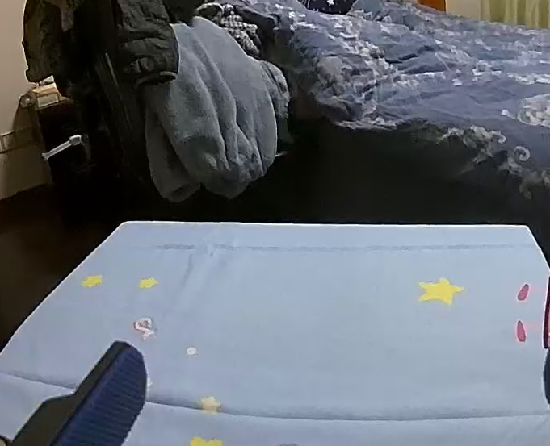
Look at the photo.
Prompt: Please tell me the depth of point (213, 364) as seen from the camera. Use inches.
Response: 17.1 inches

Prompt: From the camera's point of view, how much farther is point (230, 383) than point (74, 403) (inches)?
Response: 12.6 inches

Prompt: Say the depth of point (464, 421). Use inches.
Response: 13.1 inches

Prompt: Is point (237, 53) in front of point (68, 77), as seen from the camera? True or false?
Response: true

